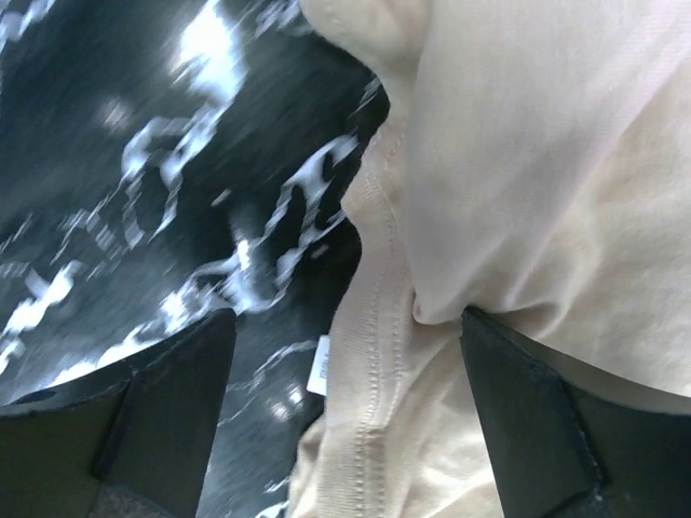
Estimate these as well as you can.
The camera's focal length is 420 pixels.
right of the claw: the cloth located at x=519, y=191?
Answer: Yes
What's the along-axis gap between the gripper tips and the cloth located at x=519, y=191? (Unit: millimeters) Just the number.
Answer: 8
